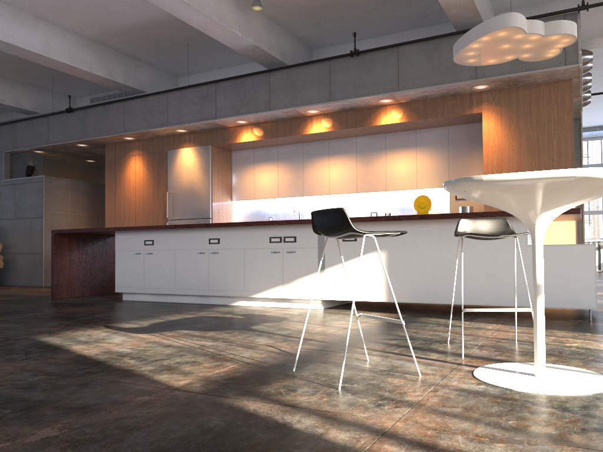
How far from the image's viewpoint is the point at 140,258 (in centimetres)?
670

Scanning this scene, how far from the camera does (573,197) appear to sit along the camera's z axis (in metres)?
2.30

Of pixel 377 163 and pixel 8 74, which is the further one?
pixel 8 74

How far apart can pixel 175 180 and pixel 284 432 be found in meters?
7.94

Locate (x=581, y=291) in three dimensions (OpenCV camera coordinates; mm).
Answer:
(2191, 461, 4431)

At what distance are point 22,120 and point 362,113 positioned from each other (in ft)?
23.0

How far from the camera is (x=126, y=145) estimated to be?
9.76m

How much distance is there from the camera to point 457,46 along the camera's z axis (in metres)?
5.37

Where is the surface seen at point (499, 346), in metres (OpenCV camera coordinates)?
(1.12, 0.70, 3.32)

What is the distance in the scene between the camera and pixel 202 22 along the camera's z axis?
6.45 meters

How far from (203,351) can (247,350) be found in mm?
274

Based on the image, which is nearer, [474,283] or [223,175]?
[474,283]

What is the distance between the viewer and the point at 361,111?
7.66m

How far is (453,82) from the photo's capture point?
657cm

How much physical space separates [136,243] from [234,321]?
2.72 meters

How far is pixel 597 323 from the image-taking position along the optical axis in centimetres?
432

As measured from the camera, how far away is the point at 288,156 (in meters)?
8.84

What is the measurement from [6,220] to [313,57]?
7039mm

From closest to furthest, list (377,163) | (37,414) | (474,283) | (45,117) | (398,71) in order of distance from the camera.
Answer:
1. (37,414)
2. (474,283)
3. (398,71)
4. (377,163)
5. (45,117)

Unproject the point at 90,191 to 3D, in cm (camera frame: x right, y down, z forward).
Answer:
(-492, -97, 1100)

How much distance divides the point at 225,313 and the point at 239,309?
0.38 meters

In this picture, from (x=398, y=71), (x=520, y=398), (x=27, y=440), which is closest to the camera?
(x=27, y=440)

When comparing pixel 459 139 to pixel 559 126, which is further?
pixel 459 139
